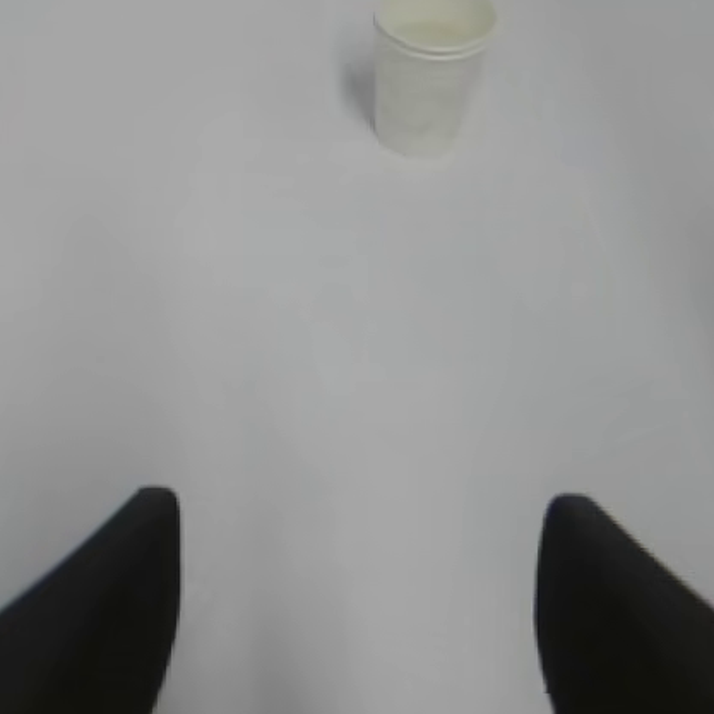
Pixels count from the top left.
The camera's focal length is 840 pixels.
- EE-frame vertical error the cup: Up 0.052 m.
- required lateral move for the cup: Right.
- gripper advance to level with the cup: 0.431 m.
